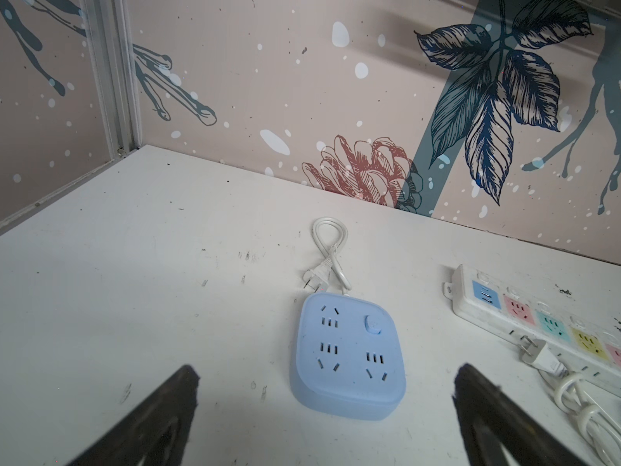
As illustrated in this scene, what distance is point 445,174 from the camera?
534 mm

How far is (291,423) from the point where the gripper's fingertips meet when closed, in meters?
0.145

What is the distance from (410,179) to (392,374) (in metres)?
0.415

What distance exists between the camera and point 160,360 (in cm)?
22.2

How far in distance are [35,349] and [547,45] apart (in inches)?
29.01

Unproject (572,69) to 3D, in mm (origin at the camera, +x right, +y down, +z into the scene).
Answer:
(456, -265, 423)

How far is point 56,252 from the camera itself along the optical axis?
278 mm

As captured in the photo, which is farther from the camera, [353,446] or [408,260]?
[408,260]

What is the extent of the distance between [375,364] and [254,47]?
18.67 inches

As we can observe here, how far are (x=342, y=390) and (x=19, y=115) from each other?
0.483 m

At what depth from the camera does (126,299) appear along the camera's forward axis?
256 millimetres

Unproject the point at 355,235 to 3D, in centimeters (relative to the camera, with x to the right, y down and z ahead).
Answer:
(7.4, 0.4, 42.2)

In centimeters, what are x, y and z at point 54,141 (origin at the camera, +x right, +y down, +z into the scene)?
(-37.0, -12.3, 39.7)

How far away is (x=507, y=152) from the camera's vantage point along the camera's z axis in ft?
1.656

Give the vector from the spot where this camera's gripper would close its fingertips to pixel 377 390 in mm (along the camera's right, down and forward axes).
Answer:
(49, 69, 114)

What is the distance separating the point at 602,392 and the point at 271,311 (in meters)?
0.395

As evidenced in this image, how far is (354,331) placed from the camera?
0.247 metres

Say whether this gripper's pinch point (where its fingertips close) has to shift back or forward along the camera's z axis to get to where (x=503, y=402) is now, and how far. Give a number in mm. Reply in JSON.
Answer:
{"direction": "back", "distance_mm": 24}

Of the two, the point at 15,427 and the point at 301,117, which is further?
the point at 301,117

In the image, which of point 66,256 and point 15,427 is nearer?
point 15,427

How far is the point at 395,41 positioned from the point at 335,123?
0.510 ft

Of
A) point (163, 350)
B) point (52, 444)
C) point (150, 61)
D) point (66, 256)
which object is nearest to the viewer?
point (52, 444)

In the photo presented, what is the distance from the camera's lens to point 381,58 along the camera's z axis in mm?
436

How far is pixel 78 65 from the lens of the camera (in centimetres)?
40.3

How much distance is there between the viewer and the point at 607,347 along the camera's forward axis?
30.8cm

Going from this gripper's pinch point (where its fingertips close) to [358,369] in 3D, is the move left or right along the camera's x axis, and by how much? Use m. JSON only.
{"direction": "right", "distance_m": 0.036}

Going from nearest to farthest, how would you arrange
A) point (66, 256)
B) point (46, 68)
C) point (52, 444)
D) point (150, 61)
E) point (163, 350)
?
point (52, 444) → point (163, 350) → point (66, 256) → point (46, 68) → point (150, 61)
